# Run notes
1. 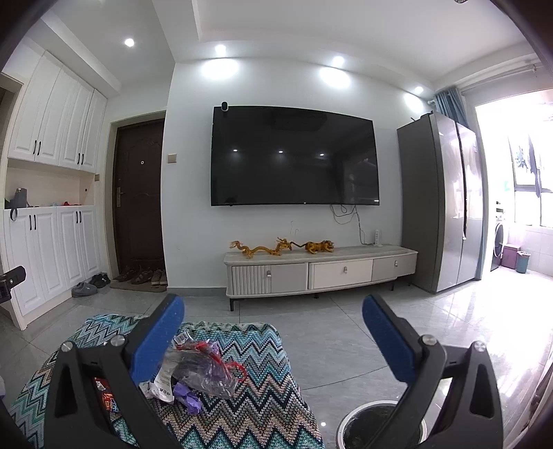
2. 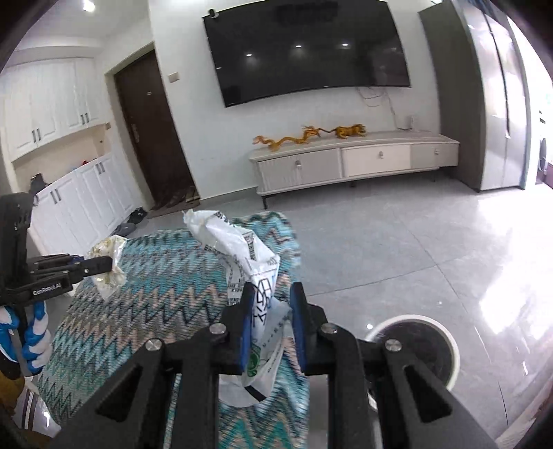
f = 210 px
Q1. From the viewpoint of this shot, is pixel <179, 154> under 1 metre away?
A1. no

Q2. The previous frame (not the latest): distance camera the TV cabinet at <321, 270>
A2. 1.64 metres

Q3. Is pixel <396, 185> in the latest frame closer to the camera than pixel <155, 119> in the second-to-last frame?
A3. yes

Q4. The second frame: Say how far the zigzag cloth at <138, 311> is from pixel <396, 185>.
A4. 1.80 metres

